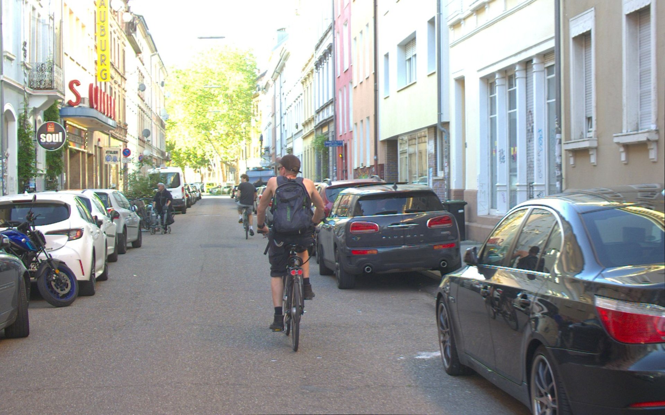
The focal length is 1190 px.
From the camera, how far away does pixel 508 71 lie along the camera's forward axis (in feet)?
80.3

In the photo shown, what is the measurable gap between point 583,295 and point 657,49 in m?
10.8

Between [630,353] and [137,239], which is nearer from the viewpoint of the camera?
[630,353]

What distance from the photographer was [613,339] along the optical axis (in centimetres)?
577

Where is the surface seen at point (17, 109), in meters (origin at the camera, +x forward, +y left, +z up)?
(35.69, 9.40, 2.81)

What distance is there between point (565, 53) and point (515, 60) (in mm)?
2818

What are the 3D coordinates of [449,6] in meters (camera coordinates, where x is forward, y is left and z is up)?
(29.35, -2.96, 4.86)

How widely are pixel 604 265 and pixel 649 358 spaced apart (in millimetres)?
517

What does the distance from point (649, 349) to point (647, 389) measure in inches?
7.6

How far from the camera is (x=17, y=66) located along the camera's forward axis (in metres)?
35.1

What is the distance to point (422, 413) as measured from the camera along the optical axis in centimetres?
797

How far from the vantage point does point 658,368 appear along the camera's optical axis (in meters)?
5.67

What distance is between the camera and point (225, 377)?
925cm

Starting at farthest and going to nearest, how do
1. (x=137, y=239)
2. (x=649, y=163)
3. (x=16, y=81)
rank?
(x=16, y=81), (x=137, y=239), (x=649, y=163)

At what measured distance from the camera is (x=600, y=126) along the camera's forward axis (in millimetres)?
19119

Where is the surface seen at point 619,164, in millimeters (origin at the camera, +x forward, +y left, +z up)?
(17528, -4277, 568)

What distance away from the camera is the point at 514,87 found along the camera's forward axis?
80.5ft

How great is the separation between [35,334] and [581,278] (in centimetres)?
693

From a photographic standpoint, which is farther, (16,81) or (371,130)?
(371,130)

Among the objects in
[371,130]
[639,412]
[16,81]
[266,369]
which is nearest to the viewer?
[639,412]

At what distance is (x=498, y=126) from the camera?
85.9 ft

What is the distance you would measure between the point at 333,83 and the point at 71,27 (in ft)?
68.5

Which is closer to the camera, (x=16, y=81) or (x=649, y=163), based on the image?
(x=649, y=163)
